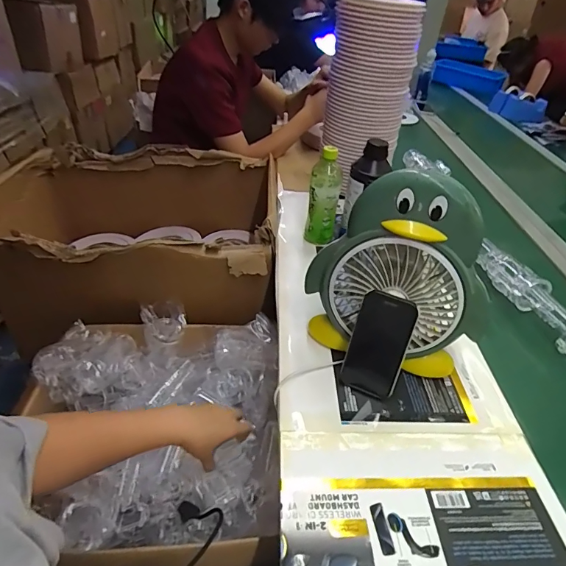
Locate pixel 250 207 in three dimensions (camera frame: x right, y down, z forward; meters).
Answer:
(-0.097, -0.228, 1.258)

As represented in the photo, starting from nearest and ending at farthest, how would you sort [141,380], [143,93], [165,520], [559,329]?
1. [165,520]
2. [559,329]
3. [141,380]
4. [143,93]

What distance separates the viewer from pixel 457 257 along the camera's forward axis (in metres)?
0.536

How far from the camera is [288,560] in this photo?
0.428m

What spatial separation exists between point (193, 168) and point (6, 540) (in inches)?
41.53

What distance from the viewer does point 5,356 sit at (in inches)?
62.74

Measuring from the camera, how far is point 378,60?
952 millimetres

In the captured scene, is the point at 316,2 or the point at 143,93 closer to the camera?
the point at 143,93

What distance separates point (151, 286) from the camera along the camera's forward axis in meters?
0.895

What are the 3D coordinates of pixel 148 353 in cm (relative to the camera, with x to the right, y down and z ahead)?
(-27.0, 14.2, 84.9)

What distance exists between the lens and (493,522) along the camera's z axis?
18.39 inches

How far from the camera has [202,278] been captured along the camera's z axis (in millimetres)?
872

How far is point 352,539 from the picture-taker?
445mm

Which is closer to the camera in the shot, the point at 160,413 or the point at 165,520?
the point at 160,413

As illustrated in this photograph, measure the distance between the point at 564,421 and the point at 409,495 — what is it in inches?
20.33

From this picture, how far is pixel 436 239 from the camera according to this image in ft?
1.712

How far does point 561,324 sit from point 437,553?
0.480m

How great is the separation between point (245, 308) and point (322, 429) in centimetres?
42.0

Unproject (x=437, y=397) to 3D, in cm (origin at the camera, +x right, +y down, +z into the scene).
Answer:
(22.9, 16.8, 60.4)

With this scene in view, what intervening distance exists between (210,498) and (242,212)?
2.665ft

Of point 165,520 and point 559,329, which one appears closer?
point 165,520

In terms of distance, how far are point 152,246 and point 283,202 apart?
39.3 centimetres

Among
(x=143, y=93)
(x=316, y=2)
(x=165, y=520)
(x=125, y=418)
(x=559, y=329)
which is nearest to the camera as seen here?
(x=125, y=418)
